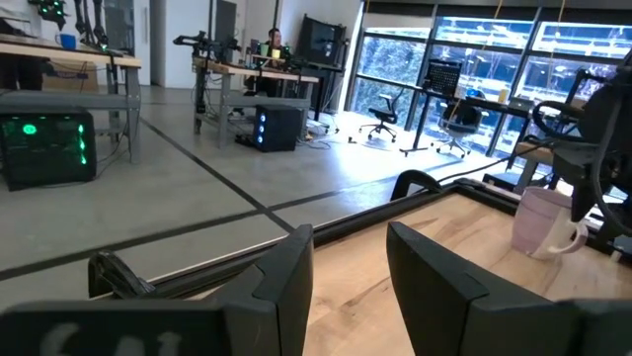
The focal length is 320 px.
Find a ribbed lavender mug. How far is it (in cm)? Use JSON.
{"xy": [545, 228], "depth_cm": 52.3}
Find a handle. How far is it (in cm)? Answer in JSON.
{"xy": [578, 243], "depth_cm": 50.8}
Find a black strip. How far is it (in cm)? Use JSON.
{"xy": [249, 198], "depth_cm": 236.1}
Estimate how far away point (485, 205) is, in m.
0.738
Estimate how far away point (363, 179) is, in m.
3.097
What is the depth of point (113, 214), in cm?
190.8
